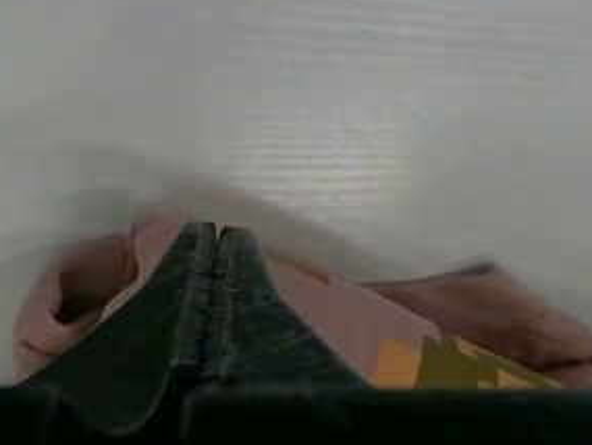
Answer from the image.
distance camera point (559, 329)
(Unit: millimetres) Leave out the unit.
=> 303
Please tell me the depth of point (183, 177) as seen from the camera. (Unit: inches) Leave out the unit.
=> 9.9
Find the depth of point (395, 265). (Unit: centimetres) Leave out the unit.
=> 28.6
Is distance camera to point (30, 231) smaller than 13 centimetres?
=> no
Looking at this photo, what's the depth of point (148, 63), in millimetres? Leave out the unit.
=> 233
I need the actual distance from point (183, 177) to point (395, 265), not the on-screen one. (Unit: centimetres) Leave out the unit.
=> 8.2
